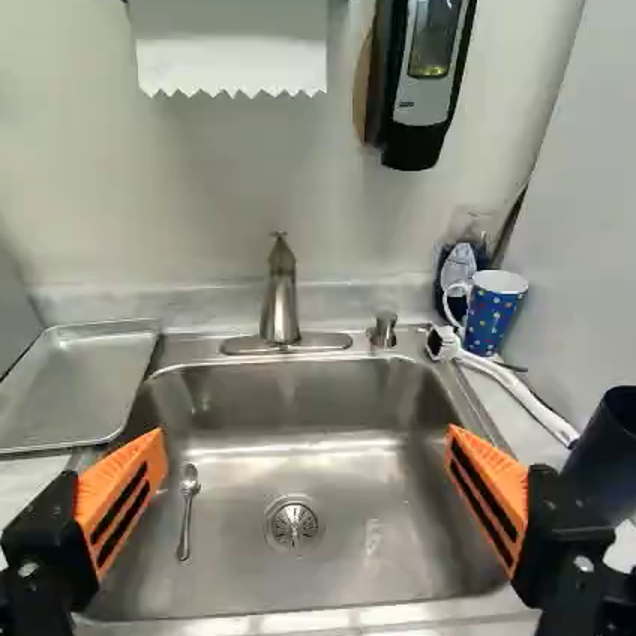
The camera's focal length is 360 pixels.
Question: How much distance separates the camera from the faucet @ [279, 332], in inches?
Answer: 25.6 in.

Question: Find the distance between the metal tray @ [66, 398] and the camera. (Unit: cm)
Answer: 59.2 cm.

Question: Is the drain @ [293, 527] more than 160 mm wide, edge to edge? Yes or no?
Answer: No.

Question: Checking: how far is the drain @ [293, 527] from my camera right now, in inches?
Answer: 25.3 in.

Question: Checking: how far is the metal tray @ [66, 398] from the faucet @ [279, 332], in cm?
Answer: 37.3 cm.

